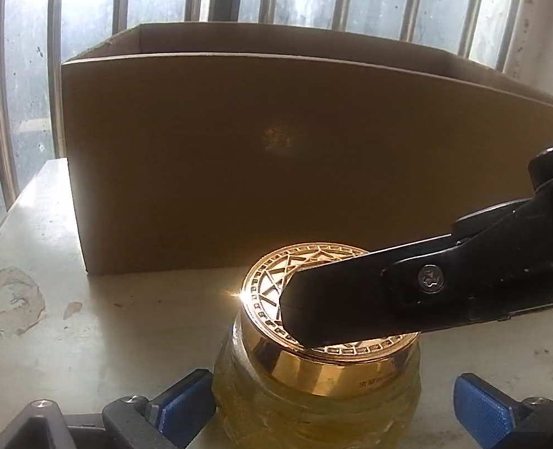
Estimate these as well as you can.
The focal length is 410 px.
Query: The table at column 74, row 358 farther than the gold patterned lid at column 334, row 371 by?
Result: 7.8 cm
Query: distance from camera to pixel column 90, row 396?
Result: 16.7 cm
Query: Tell me how far into the scene the jar at column 315, row 413 sits, measured from the camera.
Result: 11.0 cm
Query: Check the photo: how much farther is pixel column 151, row 254 than pixel column 189, row 340?
Result: 3.4 cm
Query: Estimate depth: pixel column 96, row 224.
Result: 21.6 cm
